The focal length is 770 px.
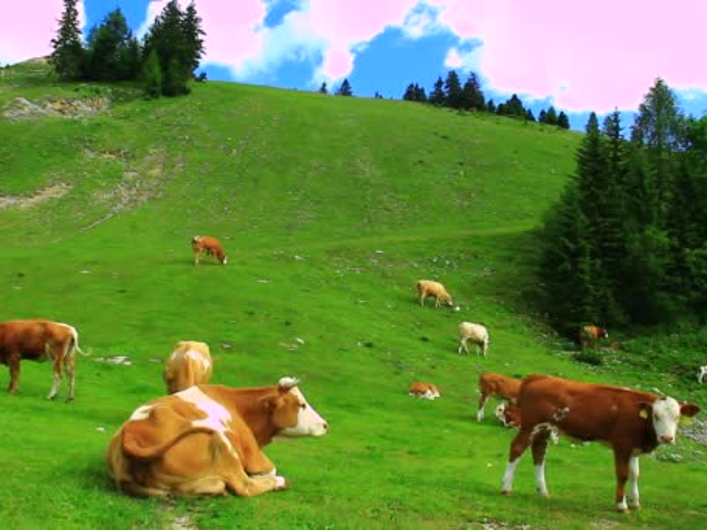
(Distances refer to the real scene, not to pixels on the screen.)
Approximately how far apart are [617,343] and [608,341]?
59 cm

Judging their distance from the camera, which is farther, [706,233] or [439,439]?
[706,233]

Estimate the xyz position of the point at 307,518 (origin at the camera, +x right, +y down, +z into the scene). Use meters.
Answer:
(-0.58, 3.19, 9.60)

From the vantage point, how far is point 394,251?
5316cm

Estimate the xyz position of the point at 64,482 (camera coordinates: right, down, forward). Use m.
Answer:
(-3.85, 2.90, 10.03)

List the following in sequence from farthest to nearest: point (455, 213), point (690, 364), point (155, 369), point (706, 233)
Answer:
1. point (455, 213)
2. point (706, 233)
3. point (690, 364)
4. point (155, 369)

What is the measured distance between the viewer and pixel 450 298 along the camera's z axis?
45332 millimetres

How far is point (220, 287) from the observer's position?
38229 mm

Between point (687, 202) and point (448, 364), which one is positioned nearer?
point (448, 364)

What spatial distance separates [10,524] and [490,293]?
42.3m

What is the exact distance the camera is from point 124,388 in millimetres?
22878

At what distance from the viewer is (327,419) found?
2214 cm

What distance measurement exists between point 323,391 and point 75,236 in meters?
33.9

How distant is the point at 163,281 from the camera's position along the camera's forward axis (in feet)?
127

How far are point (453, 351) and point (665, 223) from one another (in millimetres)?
24315

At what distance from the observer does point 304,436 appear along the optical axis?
12197mm

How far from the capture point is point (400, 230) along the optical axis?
6327 cm

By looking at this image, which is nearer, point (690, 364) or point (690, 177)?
point (690, 364)

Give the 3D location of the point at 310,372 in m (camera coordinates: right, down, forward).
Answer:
(-1.56, 3.94, 27.91)

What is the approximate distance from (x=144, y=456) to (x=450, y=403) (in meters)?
19.1

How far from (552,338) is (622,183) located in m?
17.7

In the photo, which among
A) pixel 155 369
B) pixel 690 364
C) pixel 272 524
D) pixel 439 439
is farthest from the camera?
pixel 690 364

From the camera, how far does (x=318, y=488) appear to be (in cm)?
1174
